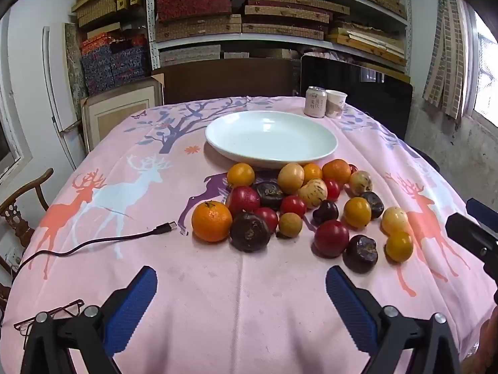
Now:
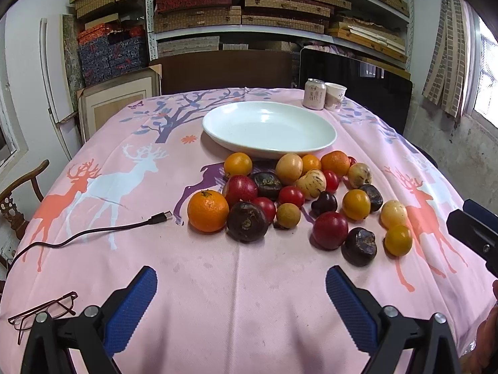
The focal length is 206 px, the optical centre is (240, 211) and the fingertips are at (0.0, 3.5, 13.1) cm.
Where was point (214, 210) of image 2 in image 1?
[218, 221]
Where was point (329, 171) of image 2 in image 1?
[331, 179]
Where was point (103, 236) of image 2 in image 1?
[109, 245]
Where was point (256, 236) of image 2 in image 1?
[259, 245]
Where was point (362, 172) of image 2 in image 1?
[363, 179]
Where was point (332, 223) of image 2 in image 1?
[334, 232]
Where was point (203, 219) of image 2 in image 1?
[207, 229]
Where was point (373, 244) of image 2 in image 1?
[374, 251]
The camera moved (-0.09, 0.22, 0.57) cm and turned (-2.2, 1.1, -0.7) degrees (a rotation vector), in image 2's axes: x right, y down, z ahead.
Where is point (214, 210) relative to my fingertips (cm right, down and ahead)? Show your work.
Match in image 1: (218, 221)
Lens distortion: small
With the camera's turn undone = (218, 221) rotated by (2.2, -1.1, 0.7) degrees = (214, 213)
Disparity in y = 213 - 210 = 3 px, too small to triangulate
Depth by eye ≈ 20.4 cm
Right of the camera = (x - centre x) × depth / focal length = (214 - 240) × 20.4 / 206 = -2.6 cm
Down from the camera = (y - centre y) × depth / focal length = (210 - 211) × 20.4 / 206 = -0.1 cm
From the fingertips = (right, down, depth) - fingertips = (-2.6, -0.1, 20.4) - (0.0, 3.5, 13.1) = (-2.6, -3.6, 7.3) cm
Is that point where the fingertips would close? no
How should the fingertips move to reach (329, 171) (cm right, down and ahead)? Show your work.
Match in image 1: (331, 179)
Lens distortion: small
With the camera's turn undone = (331, 179) rotated by (2.2, -1.1, 0.7) degrees = (327, 172)
Disparity in x = 327 - 329 = -2 px, too small to triangulate
Depth by eye ≈ 26.2 cm
Right of the camera ≈ 12.4 cm
Down from the camera ≈ -5.5 cm
From the fingertips = (right, down, depth) - fingertips = (12.4, -5.5, 26.2) - (0.0, 3.5, 13.1) = (12.4, -9.0, 13.1) cm
Is that point where the fingertips would close? no
